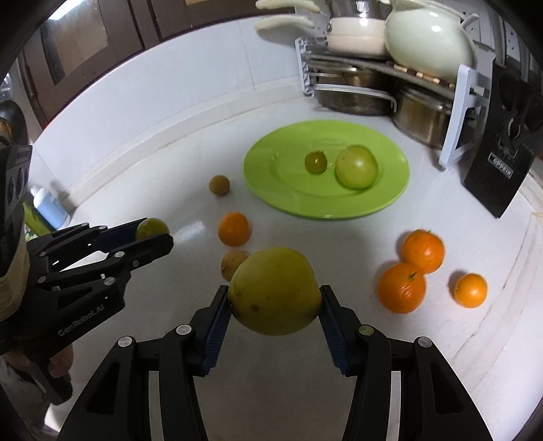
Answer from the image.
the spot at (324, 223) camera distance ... 8.4 inches.
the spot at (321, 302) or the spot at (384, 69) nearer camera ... The spot at (321, 302).
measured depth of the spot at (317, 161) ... 9.5 inches.
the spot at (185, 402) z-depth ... 1.6 inches.
